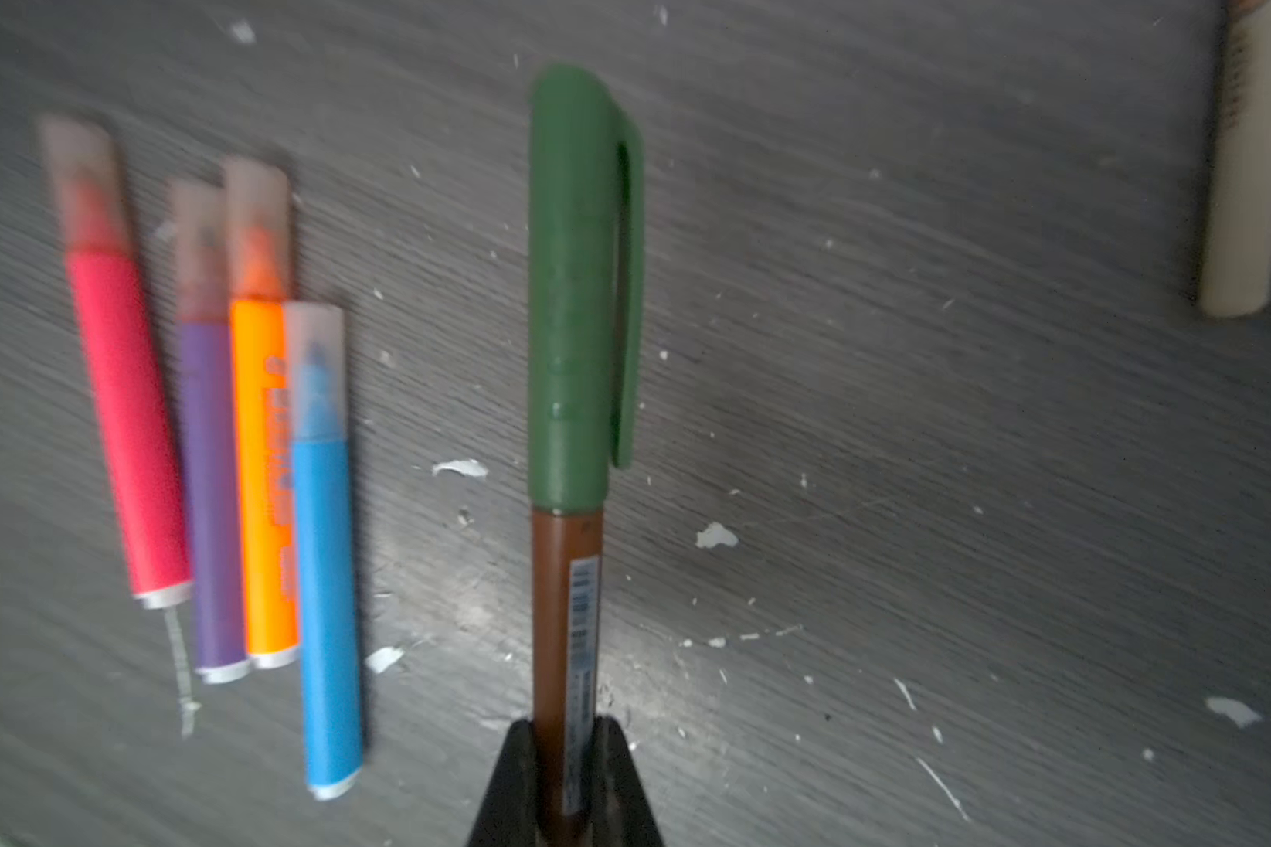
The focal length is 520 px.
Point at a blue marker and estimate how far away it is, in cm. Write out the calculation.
Pixel: (315, 322)
Edges: (313, 303), (335, 797)
Size in the image = sqrt((335 - 313)^2 + (797 - 303)^2) = 494 px
Physical size ≈ 13.3 cm
Depth = focal length * physical size / size in the image = 520 * 13.3 / 494 = 14.0 cm
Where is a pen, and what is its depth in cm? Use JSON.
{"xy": [79, 151], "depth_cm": 14.9}
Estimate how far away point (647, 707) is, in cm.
15.1
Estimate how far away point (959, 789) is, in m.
0.142
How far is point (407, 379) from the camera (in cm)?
15.3
